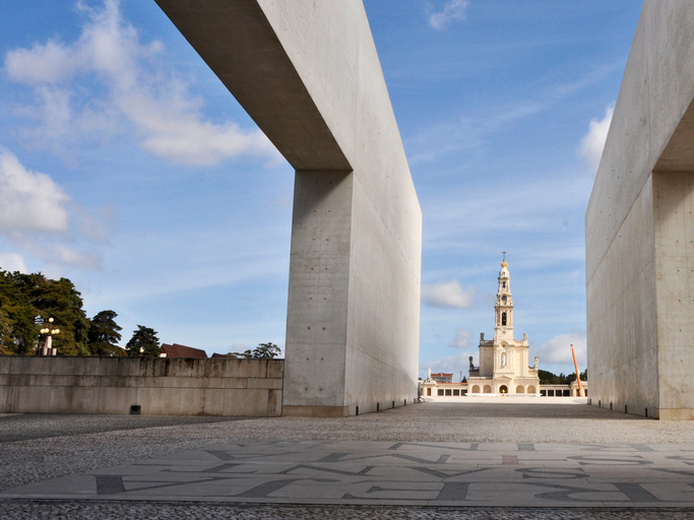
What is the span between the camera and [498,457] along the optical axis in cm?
642

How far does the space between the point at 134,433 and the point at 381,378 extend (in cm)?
1166

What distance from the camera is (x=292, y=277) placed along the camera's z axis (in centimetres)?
1432

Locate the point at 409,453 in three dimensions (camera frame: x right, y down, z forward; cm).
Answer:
(61, 188, 676)

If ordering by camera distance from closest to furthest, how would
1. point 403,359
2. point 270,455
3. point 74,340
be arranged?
point 270,455 < point 403,359 < point 74,340

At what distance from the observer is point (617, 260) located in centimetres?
2113

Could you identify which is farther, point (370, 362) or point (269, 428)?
point (370, 362)

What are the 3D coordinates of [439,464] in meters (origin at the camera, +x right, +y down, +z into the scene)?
(0.78, 1.72, 5.84)

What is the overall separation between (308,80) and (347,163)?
357cm

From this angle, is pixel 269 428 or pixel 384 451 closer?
pixel 384 451

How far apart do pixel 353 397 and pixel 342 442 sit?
6.92 m

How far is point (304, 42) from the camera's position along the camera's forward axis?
1060 cm

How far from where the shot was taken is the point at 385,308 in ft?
67.3

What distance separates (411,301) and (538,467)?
23.7 meters

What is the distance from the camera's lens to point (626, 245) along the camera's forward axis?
19.1m

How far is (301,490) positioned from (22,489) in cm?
172

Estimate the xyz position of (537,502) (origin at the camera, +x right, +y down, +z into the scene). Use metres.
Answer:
(1.10, 1.40, 4.02)

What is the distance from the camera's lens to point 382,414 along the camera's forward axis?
16591 mm

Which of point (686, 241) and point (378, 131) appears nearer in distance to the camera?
point (686, 241)

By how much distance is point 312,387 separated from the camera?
543 inches

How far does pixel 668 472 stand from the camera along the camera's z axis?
5.35 metres

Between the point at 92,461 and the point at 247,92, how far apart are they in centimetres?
673

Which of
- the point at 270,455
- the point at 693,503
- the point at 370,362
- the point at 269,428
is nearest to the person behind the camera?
the point at 693,503
